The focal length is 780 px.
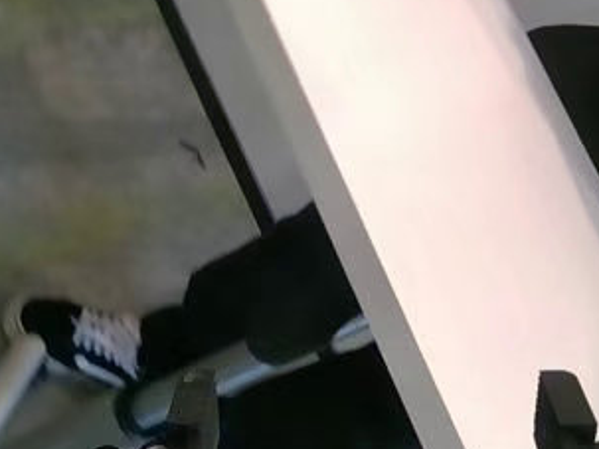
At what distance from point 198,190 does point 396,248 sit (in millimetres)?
1260

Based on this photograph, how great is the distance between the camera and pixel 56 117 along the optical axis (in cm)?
132.4

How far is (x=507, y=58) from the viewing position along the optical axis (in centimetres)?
54.6

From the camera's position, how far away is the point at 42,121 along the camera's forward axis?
4.253 ft

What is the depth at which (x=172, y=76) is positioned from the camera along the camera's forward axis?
1627mm

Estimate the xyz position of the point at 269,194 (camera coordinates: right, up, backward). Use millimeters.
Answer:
(-61, 63, -1637)

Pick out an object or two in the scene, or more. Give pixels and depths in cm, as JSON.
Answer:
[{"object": "tabletop", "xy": [441, 196], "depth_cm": 35.3}]

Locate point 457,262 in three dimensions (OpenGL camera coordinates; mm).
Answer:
(69, -16, -337)

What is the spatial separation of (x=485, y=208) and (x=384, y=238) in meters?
0.112

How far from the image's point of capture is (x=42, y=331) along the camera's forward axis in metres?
1.061

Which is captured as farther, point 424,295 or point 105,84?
point 105,84

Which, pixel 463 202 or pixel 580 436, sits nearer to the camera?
pixel 580 436

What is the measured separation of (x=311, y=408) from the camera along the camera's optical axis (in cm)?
89.0

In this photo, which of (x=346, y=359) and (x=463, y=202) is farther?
(x=346, y=359)

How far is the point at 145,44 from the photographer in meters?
1.602

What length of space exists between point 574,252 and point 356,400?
17.03 inches

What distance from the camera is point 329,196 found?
295 millimetres

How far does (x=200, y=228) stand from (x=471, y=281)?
3.857ft
